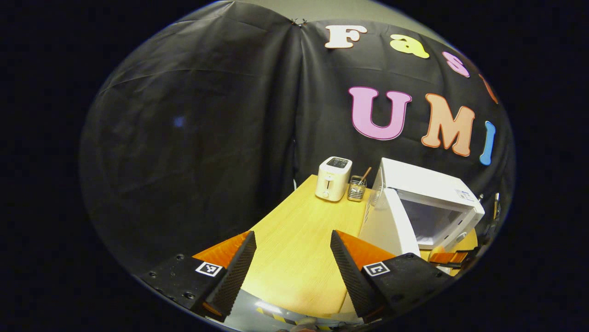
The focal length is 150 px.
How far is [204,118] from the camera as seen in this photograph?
39.0 centimetres

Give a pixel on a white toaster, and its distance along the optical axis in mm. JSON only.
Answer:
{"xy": [333, 179], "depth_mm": 568}

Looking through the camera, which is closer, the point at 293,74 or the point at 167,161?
the point at 167,161

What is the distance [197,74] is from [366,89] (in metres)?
0.737

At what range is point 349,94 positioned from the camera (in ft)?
2.094

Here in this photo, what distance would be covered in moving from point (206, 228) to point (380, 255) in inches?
23.94

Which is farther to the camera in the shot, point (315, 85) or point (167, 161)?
point (315, 85)

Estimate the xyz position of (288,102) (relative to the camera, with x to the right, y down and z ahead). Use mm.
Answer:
(-29, -407, 710)

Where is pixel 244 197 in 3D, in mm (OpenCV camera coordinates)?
(-219, 139, 615)

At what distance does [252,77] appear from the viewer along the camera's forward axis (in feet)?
1.571

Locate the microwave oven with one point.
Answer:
(428, 188)

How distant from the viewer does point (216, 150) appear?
0.461 metres

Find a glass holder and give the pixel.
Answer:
(356, 187)

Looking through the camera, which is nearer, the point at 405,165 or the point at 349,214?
the point at 405,165

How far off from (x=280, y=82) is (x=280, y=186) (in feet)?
2.248

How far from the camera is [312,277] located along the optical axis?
0.902 ft

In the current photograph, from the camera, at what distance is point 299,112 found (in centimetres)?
78.1

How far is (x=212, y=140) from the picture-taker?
43.8cm

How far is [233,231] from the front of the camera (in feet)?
1.957

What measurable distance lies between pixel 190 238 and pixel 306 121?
0.862m
